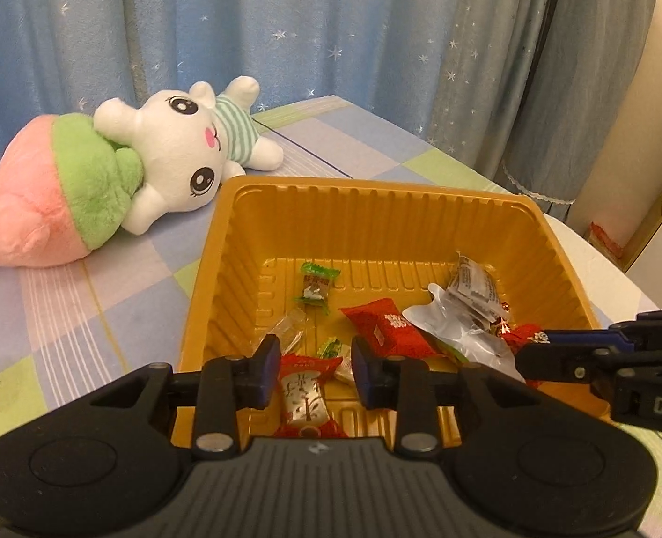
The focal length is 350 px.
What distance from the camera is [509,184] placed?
1.226 m

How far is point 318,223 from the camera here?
27.9 centimetres

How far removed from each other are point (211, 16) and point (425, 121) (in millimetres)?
580

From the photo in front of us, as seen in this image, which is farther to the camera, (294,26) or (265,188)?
(294,26)

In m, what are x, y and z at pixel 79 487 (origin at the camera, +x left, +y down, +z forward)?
(0.043, 0.038, 0.040)

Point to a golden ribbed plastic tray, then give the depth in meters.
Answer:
[373,205], 0.273 meters

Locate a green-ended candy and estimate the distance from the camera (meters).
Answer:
(316, 284), 0.263 meters

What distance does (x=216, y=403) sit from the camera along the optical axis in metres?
0.074

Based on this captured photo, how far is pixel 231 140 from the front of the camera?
33.2 cm

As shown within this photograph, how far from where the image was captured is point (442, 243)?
0.979ft

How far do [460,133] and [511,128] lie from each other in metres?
0.214

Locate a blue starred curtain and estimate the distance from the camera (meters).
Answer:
(280, 32), 0.478 meters

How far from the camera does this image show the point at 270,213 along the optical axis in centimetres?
27.0

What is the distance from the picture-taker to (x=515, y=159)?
116.8 cm

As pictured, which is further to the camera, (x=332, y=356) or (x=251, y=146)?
(x=251, y=146)

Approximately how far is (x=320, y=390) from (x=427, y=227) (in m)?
0.166

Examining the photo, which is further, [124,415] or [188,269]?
[188,269]

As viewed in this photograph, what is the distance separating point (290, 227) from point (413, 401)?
218mm

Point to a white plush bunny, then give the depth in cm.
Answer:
(195, 149), 28.6 cm

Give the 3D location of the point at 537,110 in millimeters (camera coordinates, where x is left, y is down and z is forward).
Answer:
(-740, -553, 990)

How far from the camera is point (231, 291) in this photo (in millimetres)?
216
